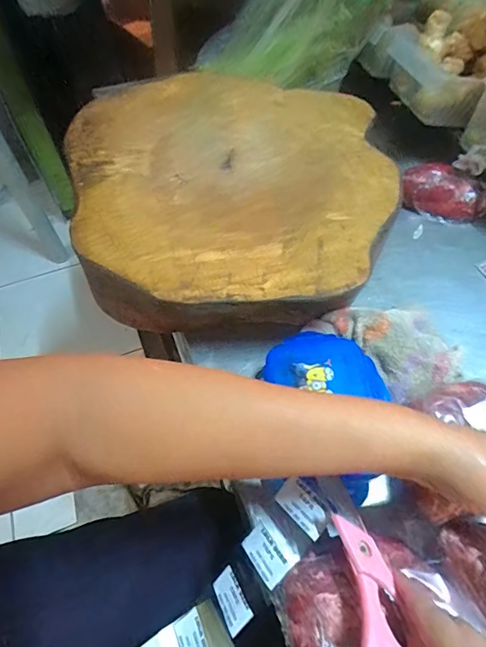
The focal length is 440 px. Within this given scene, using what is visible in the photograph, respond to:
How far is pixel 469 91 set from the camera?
1.929 ft

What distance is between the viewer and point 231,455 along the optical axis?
267 mm

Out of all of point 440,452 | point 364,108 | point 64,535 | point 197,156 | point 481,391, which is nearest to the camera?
point 440,452

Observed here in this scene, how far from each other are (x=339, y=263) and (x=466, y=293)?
0.656 feet

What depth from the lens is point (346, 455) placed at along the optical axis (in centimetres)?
26.9

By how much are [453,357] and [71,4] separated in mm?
1284

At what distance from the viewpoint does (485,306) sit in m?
0.521

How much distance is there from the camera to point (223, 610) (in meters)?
0.372

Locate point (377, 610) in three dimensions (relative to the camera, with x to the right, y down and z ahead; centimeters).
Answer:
(9.0, 19.1, 29.2)

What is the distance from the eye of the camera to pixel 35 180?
1614mm

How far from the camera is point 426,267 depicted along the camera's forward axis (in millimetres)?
557

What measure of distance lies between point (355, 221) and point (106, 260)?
0.262 m

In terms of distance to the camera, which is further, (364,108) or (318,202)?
(364,108)

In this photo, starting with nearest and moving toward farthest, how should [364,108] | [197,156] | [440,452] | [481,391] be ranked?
1. [440,452]
2. [481,391]
3. [197,156]
4. [364,108]

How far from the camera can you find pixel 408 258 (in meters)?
0.570

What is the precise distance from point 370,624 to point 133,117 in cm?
59.7

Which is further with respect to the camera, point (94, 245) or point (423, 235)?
point (423, 235)

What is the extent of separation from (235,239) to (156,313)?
0.113m

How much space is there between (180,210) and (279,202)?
110 mm

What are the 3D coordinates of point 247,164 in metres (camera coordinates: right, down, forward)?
(0.005, -0.190, 0.524)

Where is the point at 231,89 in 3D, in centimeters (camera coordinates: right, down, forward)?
(-1.6, -33.5, 62.5)

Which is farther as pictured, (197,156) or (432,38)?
(432,38)

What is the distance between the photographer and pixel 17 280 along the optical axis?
1390 millimetres
